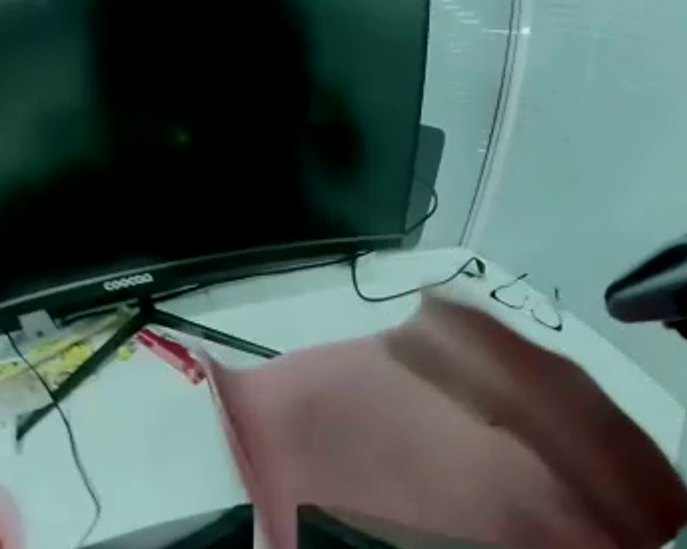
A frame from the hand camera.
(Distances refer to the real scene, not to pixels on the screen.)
Judging from the image, how far is pixel (258, 324) from pixel (124, 454)? Tell me briefly.
Looks like 226 mm.
Camera-wise, pixel (160, 460) or pixel (374, 232), which is closer? Tell me briefly.
I'd say pixel (160, 460).
What is the depth value of pixel (470, 176)? Tell me briefly.
Approximately 737 mm.
Pixel (498, 162): how much farther than pixel (258, 324)? Tell me briefly.
Pixel (498, 162) is farther by 340 mm.
Say whether pixel (352, 318) sits closer to the lens than pixel (124, 454) does. Write 1 for yes and 0 for no.
0
Estimate, in the real 3D scene, the distance from pixel (374, 232) to pixel (470, 176). Tell me briefly.
It comes to 494 mm.
Measure pixel (352, 318) to pixel (160, 460), straight line. Tell me briefly.
Best guess: 315 mm.
